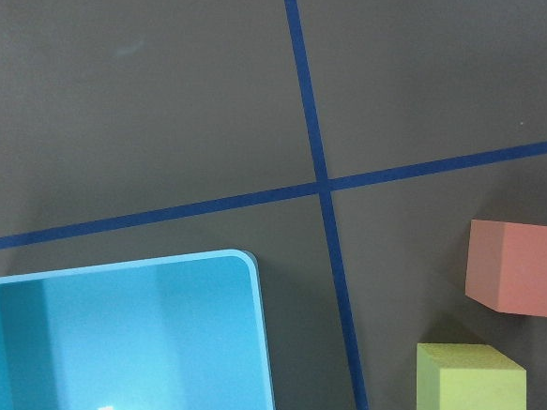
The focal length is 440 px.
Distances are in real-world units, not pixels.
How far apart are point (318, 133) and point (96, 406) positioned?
11.76 inches

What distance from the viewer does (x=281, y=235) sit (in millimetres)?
366

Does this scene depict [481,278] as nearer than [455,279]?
Yes

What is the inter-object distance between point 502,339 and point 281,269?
19.2cm

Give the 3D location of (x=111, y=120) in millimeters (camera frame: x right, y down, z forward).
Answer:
(-138, -72, 375)

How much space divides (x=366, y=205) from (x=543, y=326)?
176 mm

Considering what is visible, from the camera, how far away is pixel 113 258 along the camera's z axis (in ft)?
1.231

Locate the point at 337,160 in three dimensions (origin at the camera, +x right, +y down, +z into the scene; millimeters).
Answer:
(53, -37, 364)

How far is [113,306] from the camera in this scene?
0.372 metres

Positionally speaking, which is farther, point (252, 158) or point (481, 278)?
point (252, 158)

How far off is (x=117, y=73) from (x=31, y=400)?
0.949ft

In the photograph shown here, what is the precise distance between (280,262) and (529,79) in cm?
25.7

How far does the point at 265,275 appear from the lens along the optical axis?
1.202ft

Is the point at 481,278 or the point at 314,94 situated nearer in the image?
the point at 481,278

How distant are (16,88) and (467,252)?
409 millimetres

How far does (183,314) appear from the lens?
368 millimetres

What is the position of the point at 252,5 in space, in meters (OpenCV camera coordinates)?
(-0.017, -0.169, 0.369)

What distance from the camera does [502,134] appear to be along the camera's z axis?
0.357m

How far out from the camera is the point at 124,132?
0.375 metres

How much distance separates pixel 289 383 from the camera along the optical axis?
36.5 cm

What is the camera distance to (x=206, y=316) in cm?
36.7
